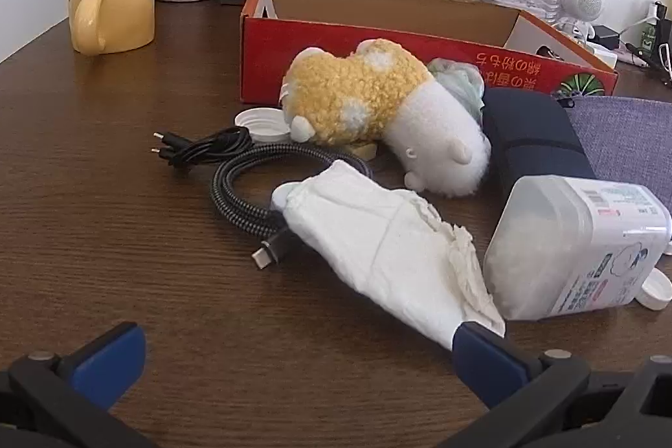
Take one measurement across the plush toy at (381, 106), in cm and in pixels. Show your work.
Real size ~ 13.3 cm
Endpoints: (289, 67), (489, 152)
Size in pixels = sqrt((489 - 289)**2 + (152 - 67)**2) = 217 px
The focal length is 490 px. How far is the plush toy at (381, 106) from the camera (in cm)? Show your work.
Distance = focal length * real size / size in pixels = 490 * 13.3 / 217 = 30.0 cm
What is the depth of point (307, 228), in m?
0.203
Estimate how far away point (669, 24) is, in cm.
68.4
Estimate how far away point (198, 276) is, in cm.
22.2
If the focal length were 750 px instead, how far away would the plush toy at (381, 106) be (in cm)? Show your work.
Distance = focal length * real size / size in pixels = 750 * 13.3 / 217 = 46.0 cm
